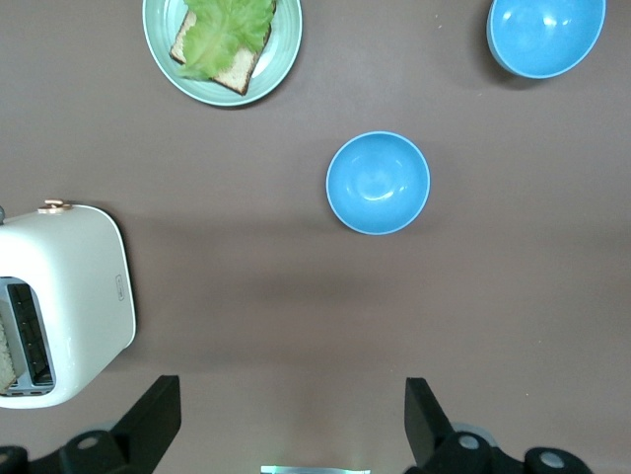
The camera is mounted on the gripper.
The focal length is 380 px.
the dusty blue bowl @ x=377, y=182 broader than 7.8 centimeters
yep
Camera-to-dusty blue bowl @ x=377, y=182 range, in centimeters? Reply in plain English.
It's roughly 53.3 centimeters from the lens.
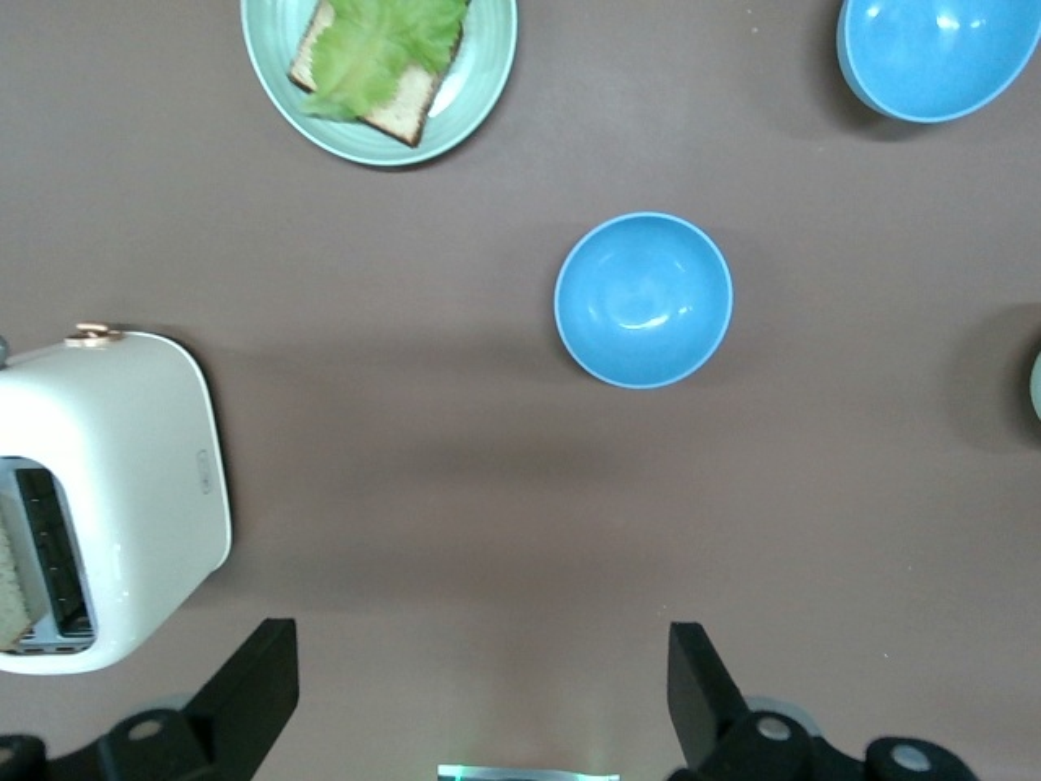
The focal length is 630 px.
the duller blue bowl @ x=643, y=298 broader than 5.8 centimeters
yep
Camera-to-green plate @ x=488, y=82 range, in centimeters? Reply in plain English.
It's roughly 47.3 centimeters from the lens.
